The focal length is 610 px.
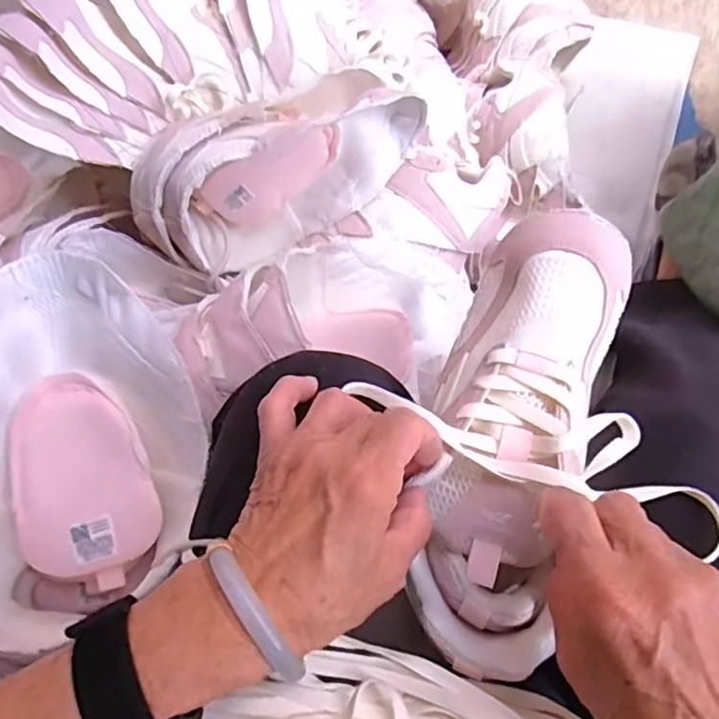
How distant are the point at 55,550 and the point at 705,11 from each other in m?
1.063

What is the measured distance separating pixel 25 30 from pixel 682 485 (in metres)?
0.560

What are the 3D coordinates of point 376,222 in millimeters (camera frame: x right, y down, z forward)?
(15, -124, 555)

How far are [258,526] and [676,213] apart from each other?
1.644ft

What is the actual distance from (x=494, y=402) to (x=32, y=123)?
42.4 centimetres

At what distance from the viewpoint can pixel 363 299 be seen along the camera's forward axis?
1.732ft

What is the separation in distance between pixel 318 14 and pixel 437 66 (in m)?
0.216

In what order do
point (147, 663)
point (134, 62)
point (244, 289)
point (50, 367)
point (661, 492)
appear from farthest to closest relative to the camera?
1. point (134, 62)
2. point (244, 289)
3. point (50, 367)
4. point (661, 492)
5. point (147, 663)

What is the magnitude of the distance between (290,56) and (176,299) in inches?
9.55

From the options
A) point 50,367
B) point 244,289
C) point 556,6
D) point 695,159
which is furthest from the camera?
point 556,6

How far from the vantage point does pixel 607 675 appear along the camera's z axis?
0.233 metres

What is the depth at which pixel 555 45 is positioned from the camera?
722 millimetres

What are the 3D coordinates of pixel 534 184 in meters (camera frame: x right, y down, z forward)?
(0.188, -0.188, 0.668)

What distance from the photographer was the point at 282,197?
557 millimetres

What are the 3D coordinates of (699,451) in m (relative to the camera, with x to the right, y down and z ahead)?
(0.184, 0.050, 0.337)

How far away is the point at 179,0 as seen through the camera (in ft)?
1.724

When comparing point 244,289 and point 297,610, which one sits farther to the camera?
point 244,289

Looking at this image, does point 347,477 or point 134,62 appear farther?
point 134,62

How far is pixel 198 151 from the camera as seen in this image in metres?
0.457

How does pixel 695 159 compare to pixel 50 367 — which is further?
pixel 695 159

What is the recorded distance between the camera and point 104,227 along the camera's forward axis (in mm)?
552

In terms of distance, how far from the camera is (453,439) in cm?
31.0

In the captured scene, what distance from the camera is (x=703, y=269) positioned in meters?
0.551
